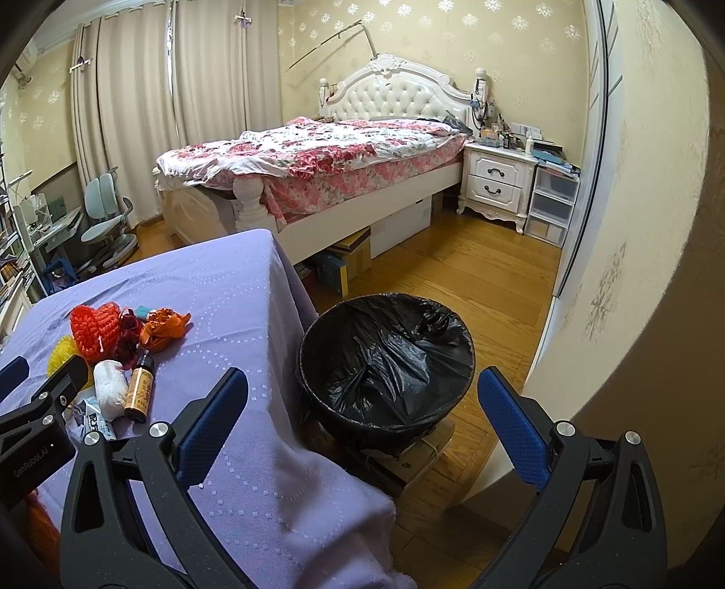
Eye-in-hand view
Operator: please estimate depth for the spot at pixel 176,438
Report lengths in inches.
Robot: 2.4 inches from the camera.
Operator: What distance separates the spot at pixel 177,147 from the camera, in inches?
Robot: Somewhere near 84.0 inches.
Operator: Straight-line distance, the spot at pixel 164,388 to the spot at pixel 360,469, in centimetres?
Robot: Close to 51.1 centimetres.
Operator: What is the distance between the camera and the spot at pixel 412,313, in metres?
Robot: Somewhere near 0.507 metres.
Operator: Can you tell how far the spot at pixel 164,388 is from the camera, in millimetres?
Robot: Maybe 209 millimetres.
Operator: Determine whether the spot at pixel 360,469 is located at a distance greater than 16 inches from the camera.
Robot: yes
